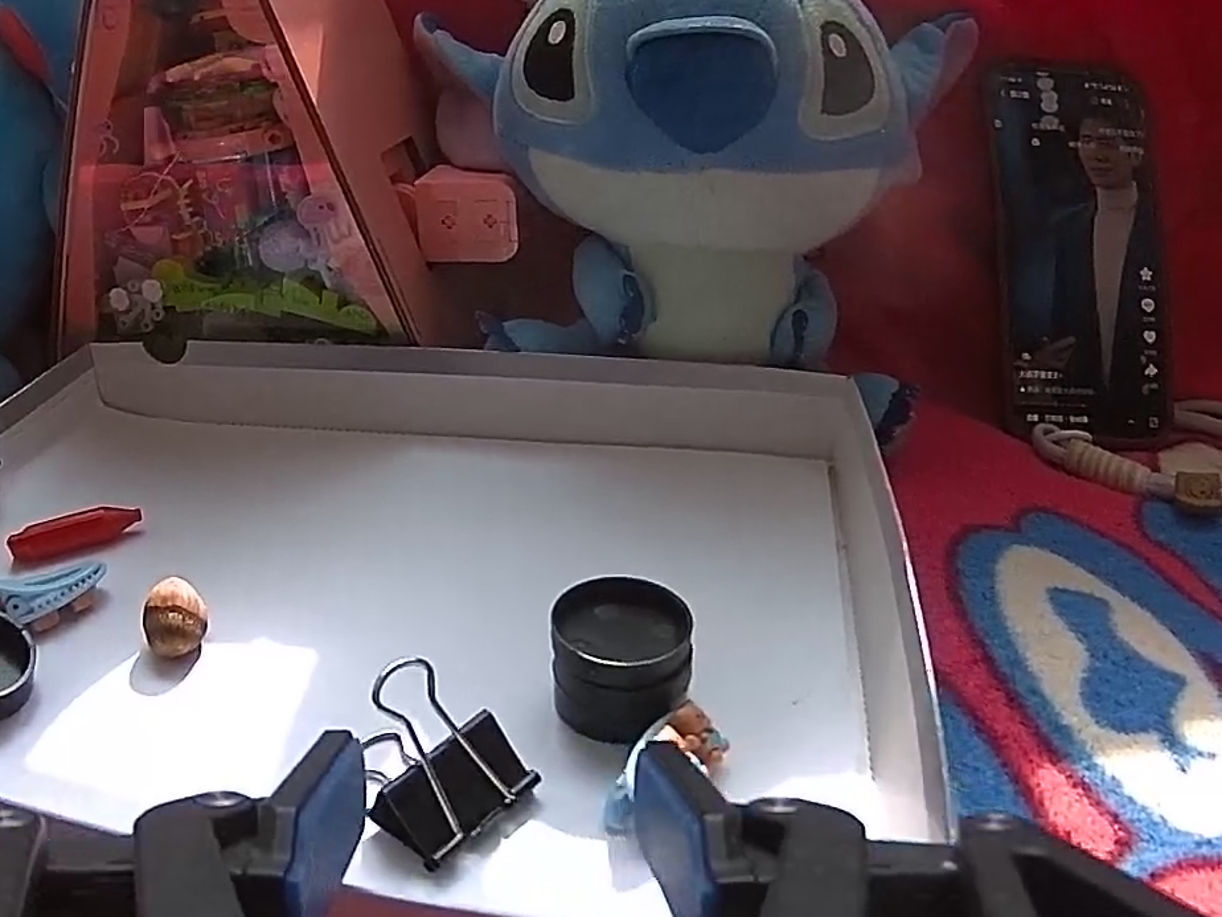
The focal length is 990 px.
Prompt: A curtain drawn sideways across the camera's view hides the phone sooner than the black binder clip. Was it drawn from the left or right?
Response: right

Prompt: Which of the two gets the larger horizontal pixel coordinate, the phone or the black binder clip?
Response: the phone

Prompt: To slide the nut at pixel (x=173, y=614) toward the centre of the photo, which side of it should you push on, right or left?
Response: left

Prompt: Ranked by vertical place in the image, with rank 1 nearest the top edge, which of the nut at pixel (x=173, y=614) or the phone has the lower-numbered rank?
Response: the phone

